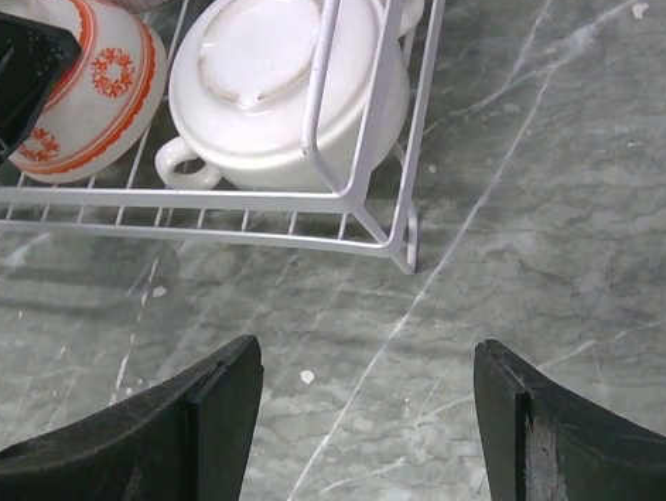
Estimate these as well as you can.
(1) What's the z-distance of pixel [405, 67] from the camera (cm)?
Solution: Around 26.5cm
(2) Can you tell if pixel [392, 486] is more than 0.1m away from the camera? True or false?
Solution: True
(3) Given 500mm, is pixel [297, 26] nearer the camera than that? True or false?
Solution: True
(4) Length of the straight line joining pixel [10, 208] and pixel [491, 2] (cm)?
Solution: Around 34.7cm
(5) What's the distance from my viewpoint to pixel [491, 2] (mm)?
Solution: Around 328mm
